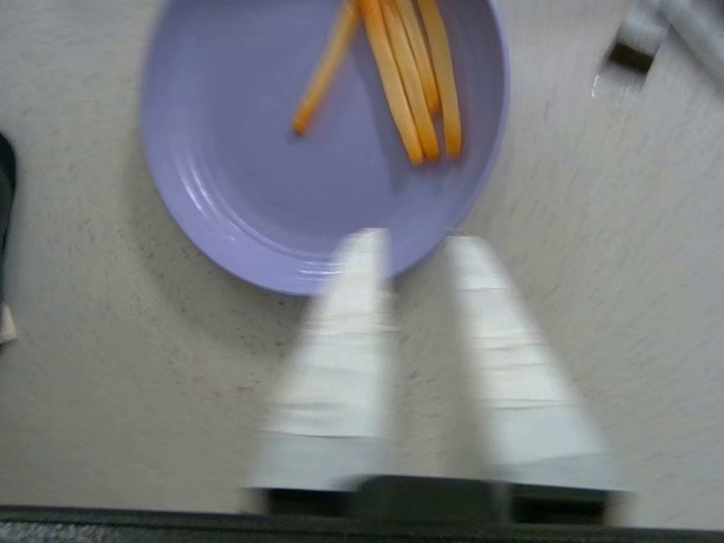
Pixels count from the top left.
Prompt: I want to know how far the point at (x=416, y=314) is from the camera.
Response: about 27 cm

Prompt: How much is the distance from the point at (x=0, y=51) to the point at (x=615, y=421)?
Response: about 44 cm

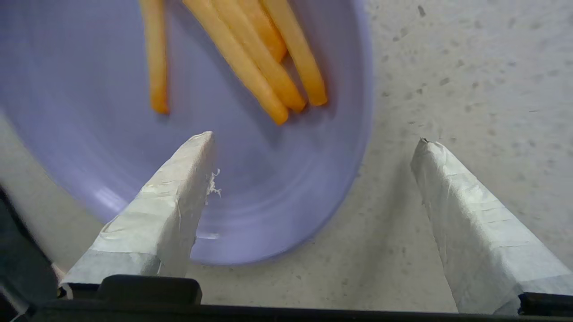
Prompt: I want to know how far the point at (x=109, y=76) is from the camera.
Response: about 16 cm

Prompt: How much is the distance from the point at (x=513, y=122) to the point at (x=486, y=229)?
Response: about 6 cm

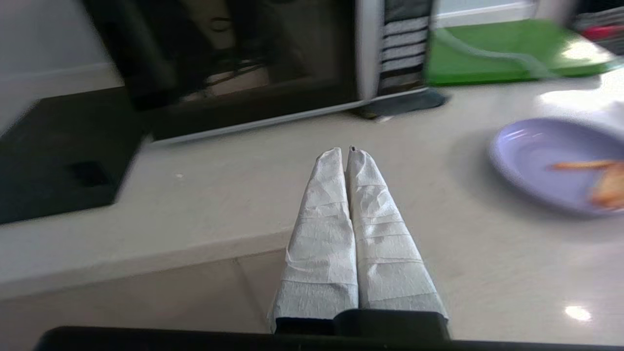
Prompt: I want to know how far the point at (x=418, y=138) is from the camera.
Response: about 51 cm

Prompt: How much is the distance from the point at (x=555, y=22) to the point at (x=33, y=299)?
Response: about 112 cm

